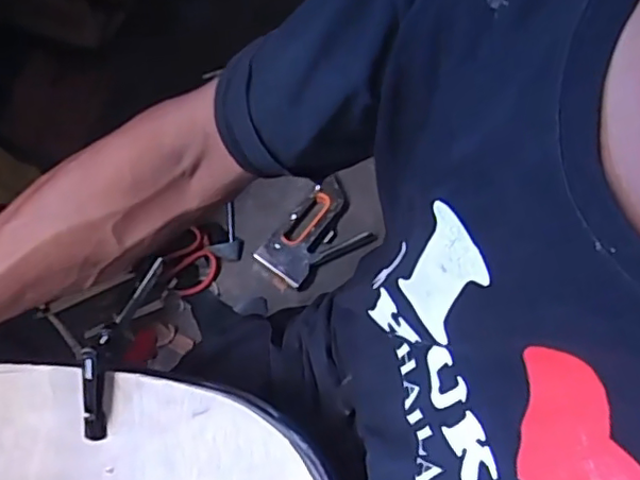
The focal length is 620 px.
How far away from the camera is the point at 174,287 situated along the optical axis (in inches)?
34.20

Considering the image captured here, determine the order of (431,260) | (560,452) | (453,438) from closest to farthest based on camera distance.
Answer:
(560,452) < (431,260) < (453,438)

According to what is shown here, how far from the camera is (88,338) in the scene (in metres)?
0.833

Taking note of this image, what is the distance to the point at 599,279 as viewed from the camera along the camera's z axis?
0.229 m

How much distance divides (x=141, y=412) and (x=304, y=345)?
0.151 metres

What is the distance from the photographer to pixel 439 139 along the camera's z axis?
0.292 meters

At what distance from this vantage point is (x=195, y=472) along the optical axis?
47.5 cm

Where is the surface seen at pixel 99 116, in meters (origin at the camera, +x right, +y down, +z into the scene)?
(-0.376, -0.211, 1.061)

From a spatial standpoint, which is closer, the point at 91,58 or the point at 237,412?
the point at 237,412

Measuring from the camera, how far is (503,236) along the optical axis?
26.7cm

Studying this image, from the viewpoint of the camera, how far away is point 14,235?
1.331 ft

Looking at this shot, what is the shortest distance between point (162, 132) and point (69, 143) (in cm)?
73.9

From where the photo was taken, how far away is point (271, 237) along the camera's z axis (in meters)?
0.896

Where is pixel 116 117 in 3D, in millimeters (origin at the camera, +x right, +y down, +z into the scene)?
(-351, -212, 1074)

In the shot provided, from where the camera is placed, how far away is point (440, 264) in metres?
0.318

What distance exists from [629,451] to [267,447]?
0.268 meters

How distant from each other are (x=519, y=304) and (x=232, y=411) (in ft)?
0.852

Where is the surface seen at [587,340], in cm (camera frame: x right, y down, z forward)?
(10.7, 4.0, 24.8)

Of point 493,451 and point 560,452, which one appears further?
point 493,451

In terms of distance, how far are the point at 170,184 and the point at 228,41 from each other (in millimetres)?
771

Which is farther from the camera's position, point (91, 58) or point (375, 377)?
point (91, 58)

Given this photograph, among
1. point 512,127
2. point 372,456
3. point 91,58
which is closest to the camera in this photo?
point 512,127

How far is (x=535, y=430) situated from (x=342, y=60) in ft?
0.681
